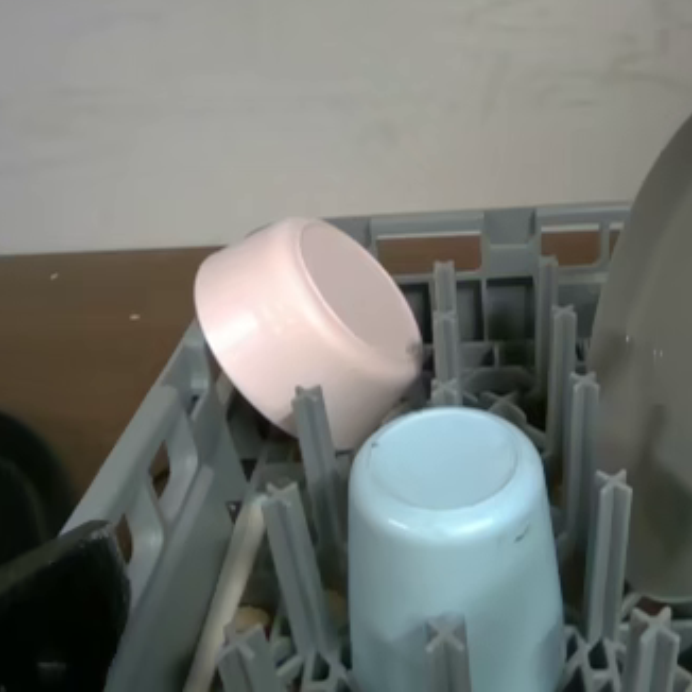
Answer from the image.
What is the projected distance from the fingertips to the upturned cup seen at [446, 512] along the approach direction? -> 0.077m
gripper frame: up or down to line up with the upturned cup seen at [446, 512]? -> down
